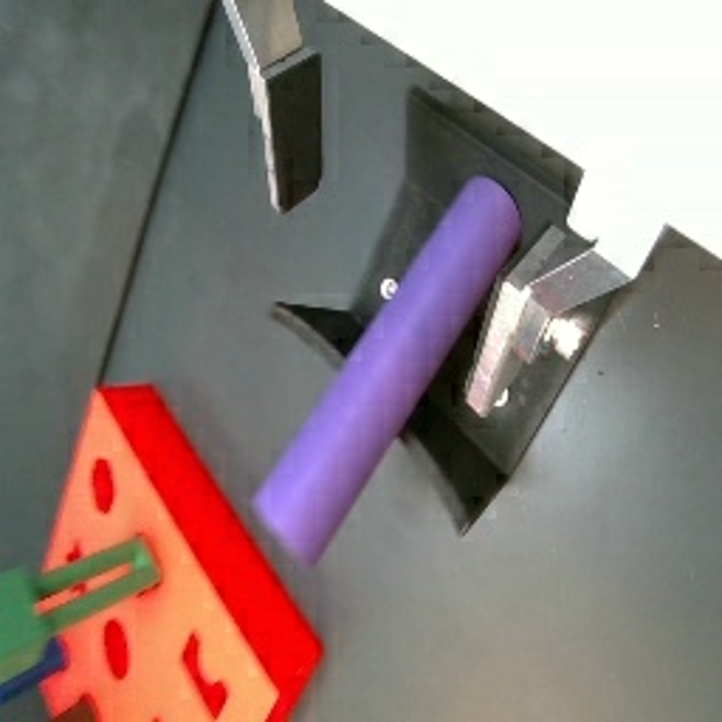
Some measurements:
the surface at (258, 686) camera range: 26.5 cm.
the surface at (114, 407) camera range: 34.8 cm.
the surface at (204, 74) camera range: 35.0 cm.
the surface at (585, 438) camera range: 21.6 cm.
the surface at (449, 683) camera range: 25.4 cm.
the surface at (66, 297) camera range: 39.3 cm.
